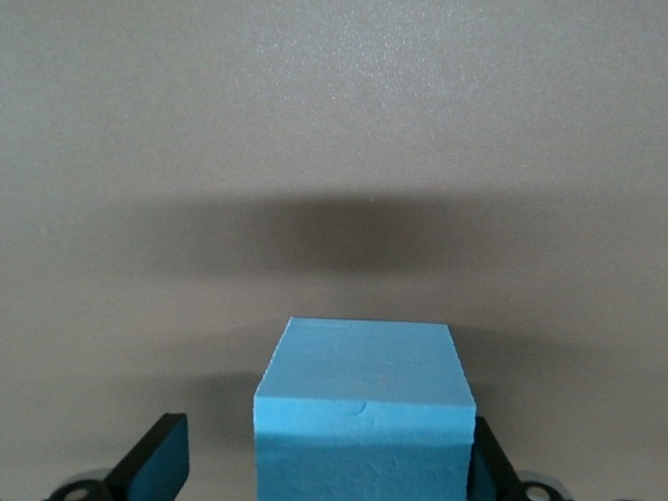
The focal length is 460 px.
Range to the point at x=446, y=397? -> 0.123 metres
quick check: the blue block @ x=362, y=413 or the point at x=138, y=73 closer to cam? -> the blue block @ x=362, y=413
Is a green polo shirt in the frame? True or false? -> false
